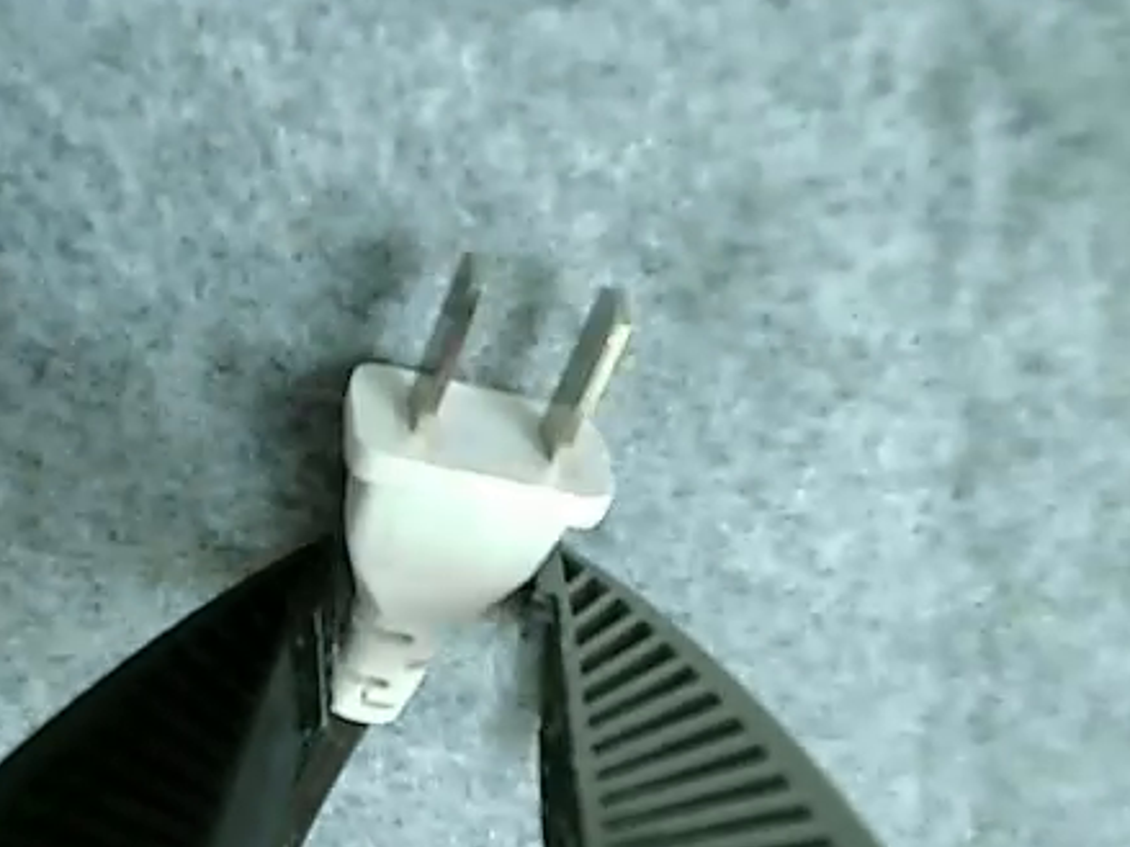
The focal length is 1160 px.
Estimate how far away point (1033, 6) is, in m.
0.11
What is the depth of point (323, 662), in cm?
12.7
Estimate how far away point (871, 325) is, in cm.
12.4
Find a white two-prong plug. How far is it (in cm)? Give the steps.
Location: (472, 480)
Edges: (348, 482), (606, 508)
Apparent span = sqrt((606 - 348)**2 + (508 - 482)**2) = 259 px
Real span ~ 2.6 cm
Depth = focal length * real span / apparent span = 1160 * 2.6 / 259 = 11.6 cm
